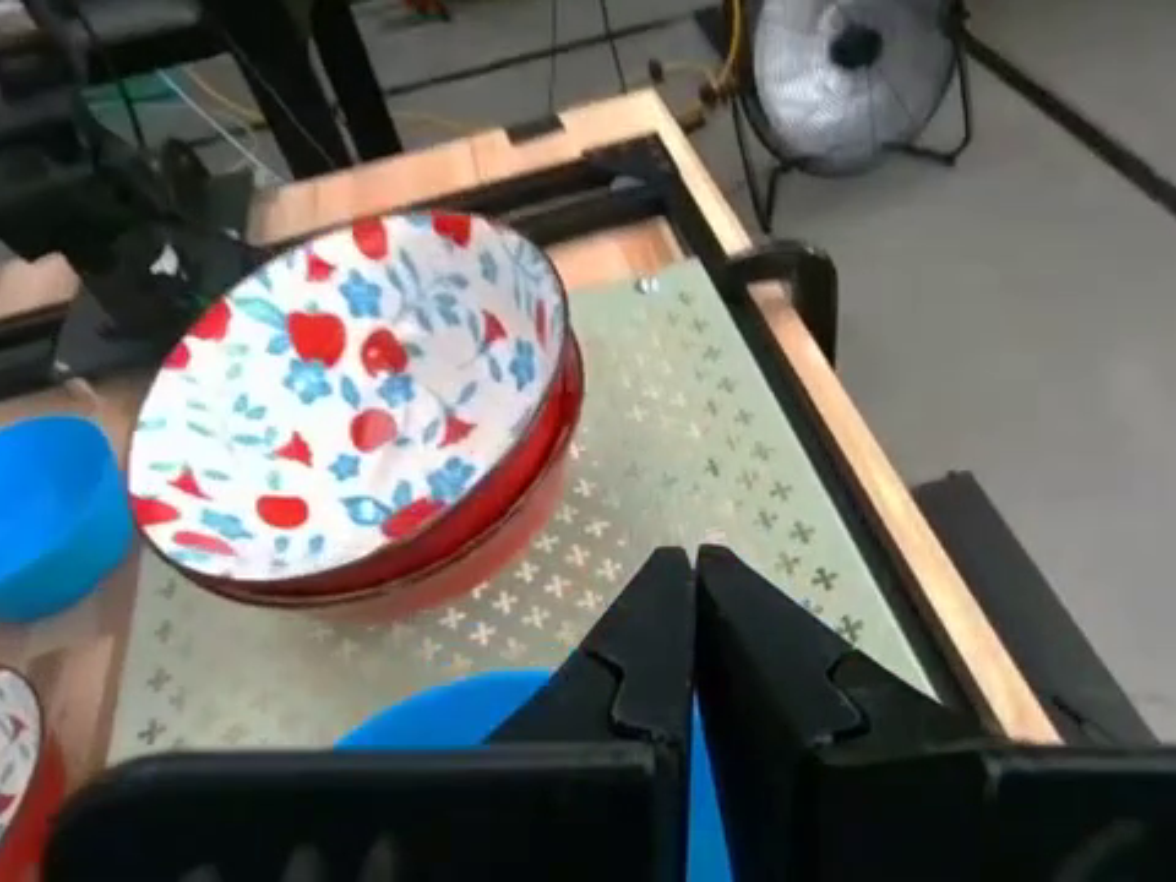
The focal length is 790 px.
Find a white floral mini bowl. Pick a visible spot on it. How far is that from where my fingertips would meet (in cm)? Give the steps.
Where the fingertips would meet: pixel (696, 576), depth ≈ 10.9 cm
White floral mini bowl: pixel (344, 403), depth ≈ 25.0 cm
Forward = object depth - fingertip depth = 25.0 - 10.9 = 14.1 cm
Right of the fingertips ≈ -9.8 cm
Down from the fingertips ≈ -3.1 cm
Straight-line distance = sqrt(forward^2 + right^2 + down^2) = sqrt(14.1^2 + (-9.8)^2 + (-3.1)^2) = 17.4 cm
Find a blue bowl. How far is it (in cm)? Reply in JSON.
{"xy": [11, 527], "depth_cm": 45.3}
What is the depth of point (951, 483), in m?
0.790
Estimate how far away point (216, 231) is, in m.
0.593
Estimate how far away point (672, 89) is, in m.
2.536
